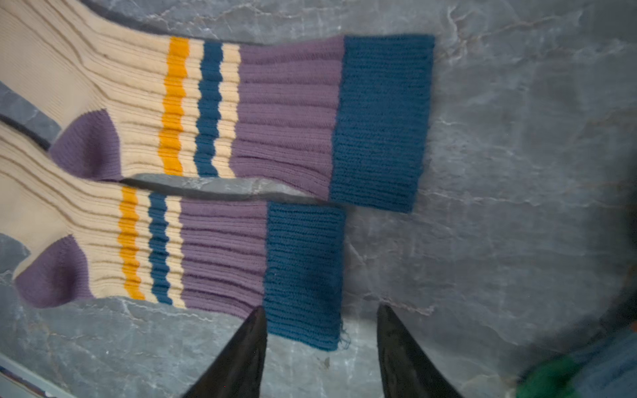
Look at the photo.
How far off are the gripper fingertips from the blue cuff at (303, 275)? Tell me briefly.
Answer:
The fingertips are 2.9 cm from the blue cuff at (303, 275).
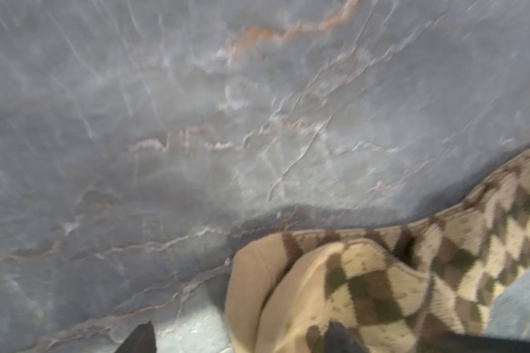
How far off are the gripper fingertips from the tan argyle socks at (387, 283)? Tell me briefly.
Answer:
The fingertips are 8.7 cm from the tan argyle socks at (387, 283).
